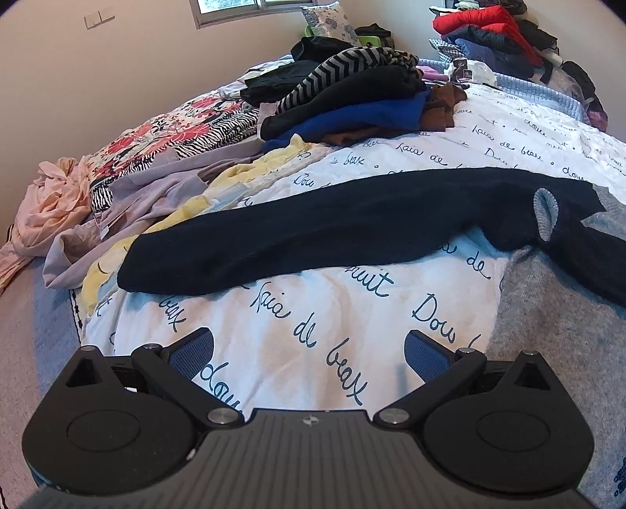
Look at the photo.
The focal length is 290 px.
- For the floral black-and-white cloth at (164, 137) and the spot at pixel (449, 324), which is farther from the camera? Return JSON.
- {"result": "floral black-and-white cloth at (164, 137)"}
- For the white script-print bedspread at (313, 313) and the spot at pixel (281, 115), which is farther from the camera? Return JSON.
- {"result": "spot at pixel (281, 115)"}
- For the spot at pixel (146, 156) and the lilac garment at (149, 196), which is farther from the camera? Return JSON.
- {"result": "spot at pixel (146, 156)"}
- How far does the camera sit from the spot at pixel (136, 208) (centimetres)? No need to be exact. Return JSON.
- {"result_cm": 42}
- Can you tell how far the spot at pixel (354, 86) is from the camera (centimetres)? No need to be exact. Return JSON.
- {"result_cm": 38}
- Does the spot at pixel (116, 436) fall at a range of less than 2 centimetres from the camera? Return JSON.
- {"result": false}
